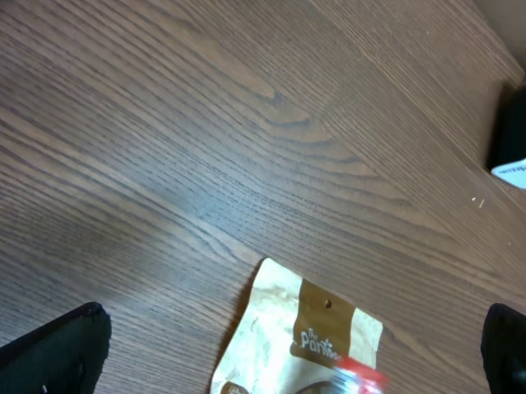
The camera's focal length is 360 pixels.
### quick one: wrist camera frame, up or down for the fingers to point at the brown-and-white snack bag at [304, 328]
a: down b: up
a

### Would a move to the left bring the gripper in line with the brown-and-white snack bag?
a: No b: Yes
a

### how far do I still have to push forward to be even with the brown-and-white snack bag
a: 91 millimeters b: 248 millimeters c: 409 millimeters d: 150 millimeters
d

